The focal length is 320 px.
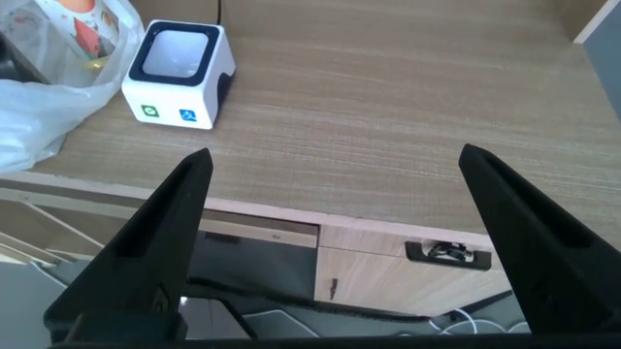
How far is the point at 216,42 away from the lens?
37.3cm

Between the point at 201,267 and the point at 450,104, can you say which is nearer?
the point at 450,104

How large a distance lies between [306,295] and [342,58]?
2.368 feet

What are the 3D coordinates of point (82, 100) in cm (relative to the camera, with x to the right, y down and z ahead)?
(-25.1, -8.0, 34.8)

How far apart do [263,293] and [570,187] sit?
799 mm

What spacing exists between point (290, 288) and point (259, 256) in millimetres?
138

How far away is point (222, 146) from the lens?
37.0 cm

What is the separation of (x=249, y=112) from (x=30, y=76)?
0.801ft

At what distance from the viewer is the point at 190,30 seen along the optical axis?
0.371m

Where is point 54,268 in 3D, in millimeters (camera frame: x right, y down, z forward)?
(-799, 302, 983)

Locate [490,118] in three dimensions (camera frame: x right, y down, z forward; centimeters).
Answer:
(23.6, -7.0, 40.9)

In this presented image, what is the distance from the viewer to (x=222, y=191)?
1.122 ft

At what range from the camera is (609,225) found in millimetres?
333

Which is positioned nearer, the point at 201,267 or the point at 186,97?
the point at 186,97

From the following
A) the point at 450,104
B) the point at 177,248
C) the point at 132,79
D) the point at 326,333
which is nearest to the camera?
the point at 177,248

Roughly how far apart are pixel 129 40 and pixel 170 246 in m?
0.435

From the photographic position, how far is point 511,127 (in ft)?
1.317

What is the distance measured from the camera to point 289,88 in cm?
42.4

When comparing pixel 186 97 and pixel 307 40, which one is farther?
pixel 307 40

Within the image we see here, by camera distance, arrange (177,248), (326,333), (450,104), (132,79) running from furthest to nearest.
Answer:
(326,333) → (450,104) → (132,79) → (177,248)

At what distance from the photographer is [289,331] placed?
935mm

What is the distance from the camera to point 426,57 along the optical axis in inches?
18.37

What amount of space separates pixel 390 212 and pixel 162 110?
0.911ft
